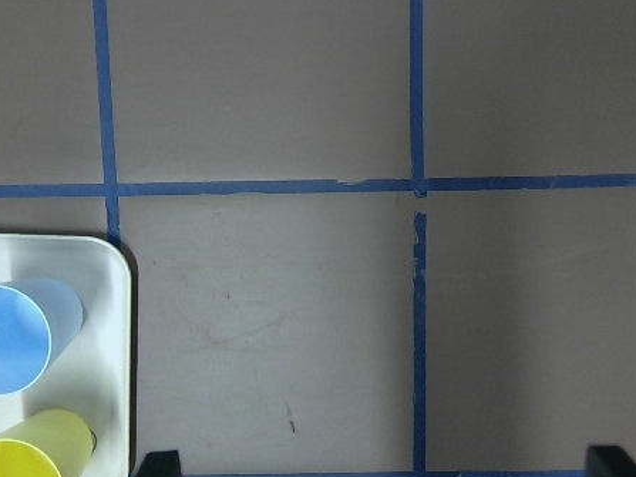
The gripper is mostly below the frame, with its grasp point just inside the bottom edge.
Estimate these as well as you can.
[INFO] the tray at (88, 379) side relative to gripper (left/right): Left
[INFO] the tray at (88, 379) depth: 53.1 centimetres
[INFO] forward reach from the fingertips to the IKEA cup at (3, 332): 33.5 centimetres
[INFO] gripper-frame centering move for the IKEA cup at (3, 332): 26.3 centimetres left / 6.3 centimetres down
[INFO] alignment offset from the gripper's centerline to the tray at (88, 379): 20.8 centimetres left / 10.8 centimetres down
